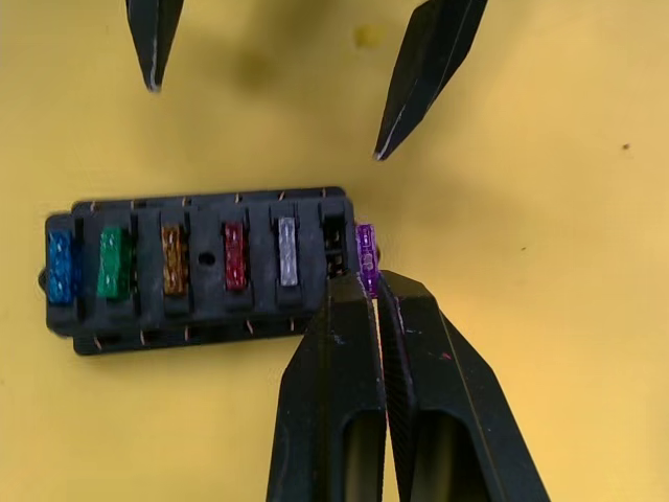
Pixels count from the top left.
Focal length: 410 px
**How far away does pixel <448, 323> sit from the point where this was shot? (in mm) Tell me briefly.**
The depth of pixel <448, 323> is 74 mm.

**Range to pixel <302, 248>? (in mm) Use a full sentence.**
The estimated depth of pixel <302, 248> from the camera is 131 mm.

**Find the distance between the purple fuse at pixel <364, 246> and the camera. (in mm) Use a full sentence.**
The camera sees the purple fuse at pixel <364, 246> at a depth of 131 mm.

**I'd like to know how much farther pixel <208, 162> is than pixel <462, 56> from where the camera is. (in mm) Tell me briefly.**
Relative to pixel <462, 56>, pixel <208, 162> is further back by 29 mm.

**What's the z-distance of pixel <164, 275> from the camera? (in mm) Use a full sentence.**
The distance between the camera and pixel <164, 275> comes out to 122 mm.

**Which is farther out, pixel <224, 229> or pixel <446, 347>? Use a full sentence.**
Between pixel <446, 347> and pixel <224, 229>, the one that lies farther from the camera is pixel <224, 229>.

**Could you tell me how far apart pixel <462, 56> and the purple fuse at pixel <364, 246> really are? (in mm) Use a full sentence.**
The purple fuse at pixel <364, 246> lies at a distance from pixel <462, 56> of about 64 mm.

